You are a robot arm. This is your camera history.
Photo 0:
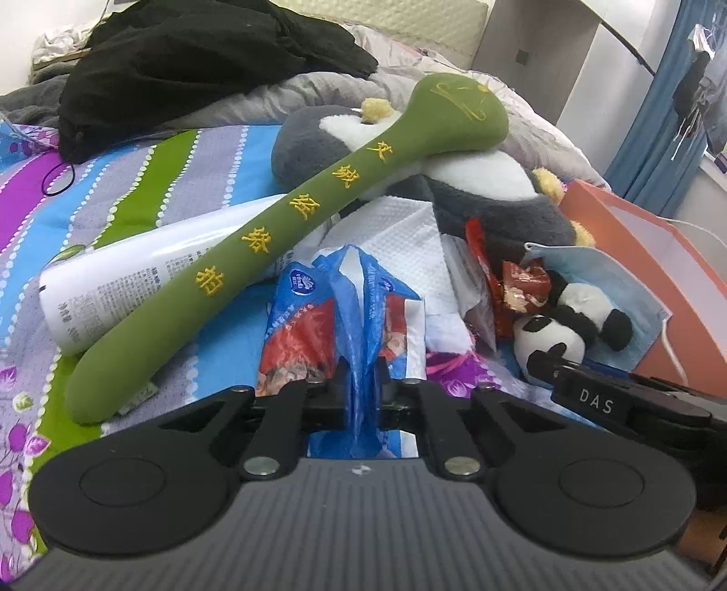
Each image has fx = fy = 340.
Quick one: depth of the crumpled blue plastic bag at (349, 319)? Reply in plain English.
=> The crumpled blue plastic bag at (349, 319) is at a depth of 14.4 cm.
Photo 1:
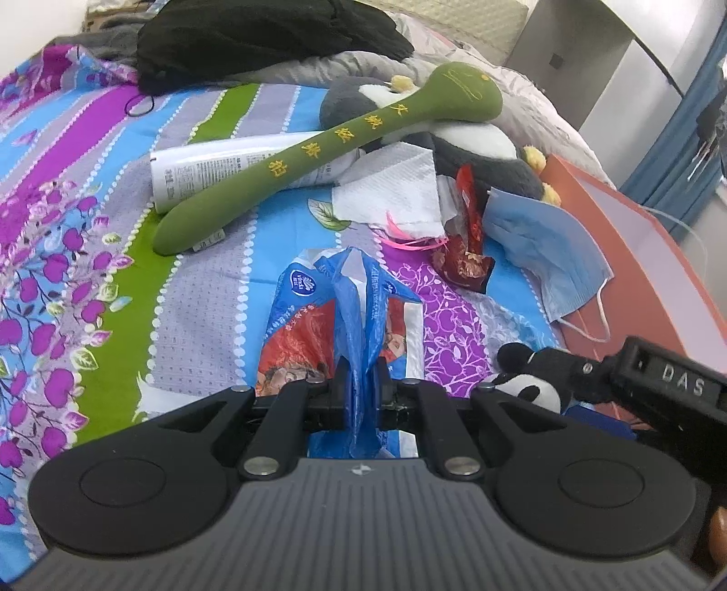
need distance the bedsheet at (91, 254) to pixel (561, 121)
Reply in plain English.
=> Measured point to point, the bedsheet at (91, 254) and pixel (561, 121) are 141.1 cm apart.
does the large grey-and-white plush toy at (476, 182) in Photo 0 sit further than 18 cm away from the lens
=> yes
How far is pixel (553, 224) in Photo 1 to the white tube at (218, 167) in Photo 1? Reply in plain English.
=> The white tube at (218, 167) in Photo 1 lies at a distance from pixel (553, 224) in Photo 1 of about 34.3 cm.
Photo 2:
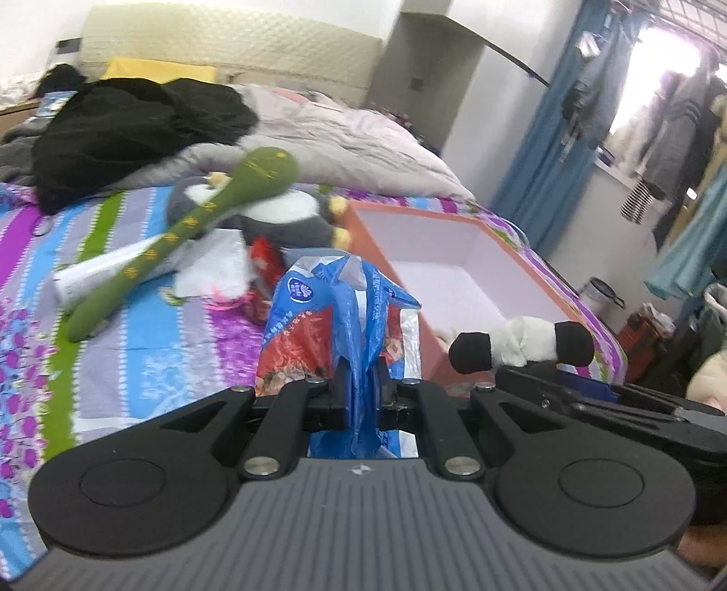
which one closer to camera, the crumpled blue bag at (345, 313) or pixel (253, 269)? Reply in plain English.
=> Comparing how far the crumpled blue bag at (345, 313) and pixel (253, 269) are from the camera, the nearer is the crumpled blue bag at (345, 313).
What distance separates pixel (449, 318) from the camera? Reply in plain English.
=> Seen from the camera, pixel (449, 318) lies at a depth of 58.4 cm.
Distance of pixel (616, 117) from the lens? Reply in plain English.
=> In this image, the depth of pixel (616, 117) is roughly 121.9 cm.
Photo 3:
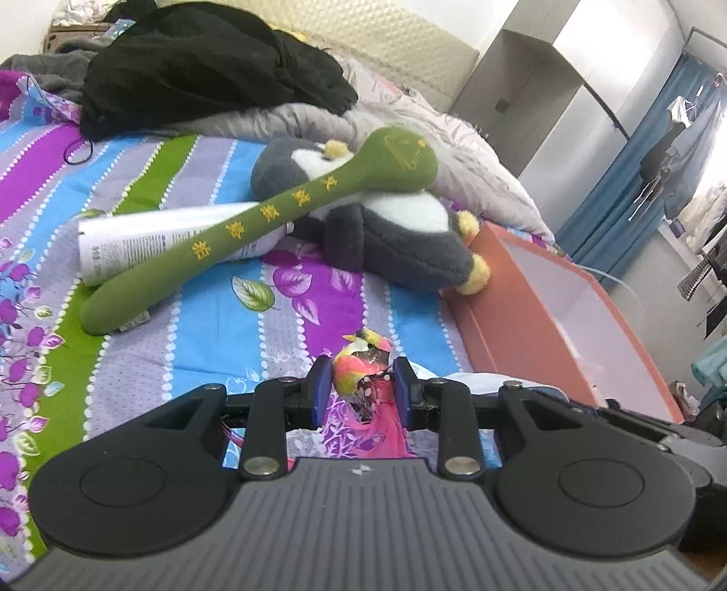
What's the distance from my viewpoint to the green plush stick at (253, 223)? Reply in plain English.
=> The green plush stick at (253, 223) sits 29.6 cm from the camera.
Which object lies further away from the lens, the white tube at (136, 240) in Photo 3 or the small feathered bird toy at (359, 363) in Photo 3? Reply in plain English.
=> Of the two, the white tube at (136, 240) in Photo 3 and the small feathered bird toy at (359, 363) in Photo 3, the farther is the white tube.
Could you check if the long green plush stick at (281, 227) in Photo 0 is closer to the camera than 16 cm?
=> no
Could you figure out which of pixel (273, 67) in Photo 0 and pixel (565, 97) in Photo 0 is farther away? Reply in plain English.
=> Comparing how far pixel (273, 67) in Photo 0 and pixel (565, 97) in Photo 0 are from the camera, the farther is pixel (565, 97) in Photo 0.
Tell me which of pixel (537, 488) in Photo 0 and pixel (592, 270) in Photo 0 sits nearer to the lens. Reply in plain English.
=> Comparing pixel (537, 488) in Photo 0 with pixel (592, 270) in Photo 0, the nearer to the camera is pixel (537, 488) in Photo 0.
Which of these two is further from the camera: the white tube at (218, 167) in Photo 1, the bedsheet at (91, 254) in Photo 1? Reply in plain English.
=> Of the two, the white tube at (218, 167) in Photo 1 and the bedsheet at (91, 254) in Photo 1, the farther is the white tube.
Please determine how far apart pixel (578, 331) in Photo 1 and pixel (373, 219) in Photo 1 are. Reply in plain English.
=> distance from pixel (578, 331) in Photo 1 to pixel (373, 219) in Photo 1 is roughly 24.7 cm
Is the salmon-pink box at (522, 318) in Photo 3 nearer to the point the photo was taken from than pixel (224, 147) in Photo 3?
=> yes
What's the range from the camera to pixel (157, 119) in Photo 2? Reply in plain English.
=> Along the camera's viewing axis, pixel (157, 119) in Photo 2 is 53.9 cm out.
